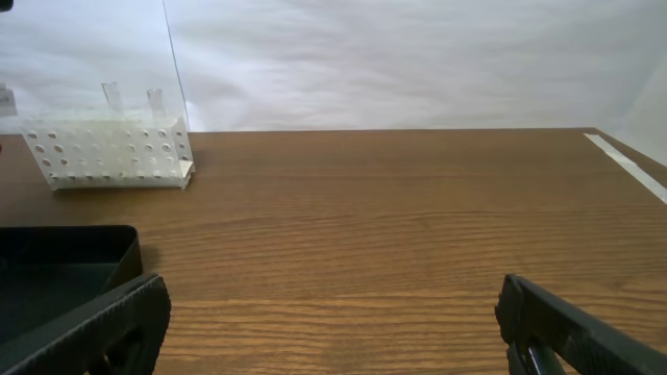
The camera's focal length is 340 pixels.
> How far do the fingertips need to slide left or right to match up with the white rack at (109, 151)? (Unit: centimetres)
29.9 centimetres to the left
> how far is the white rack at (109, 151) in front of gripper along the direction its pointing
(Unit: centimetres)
29.3 centimetres
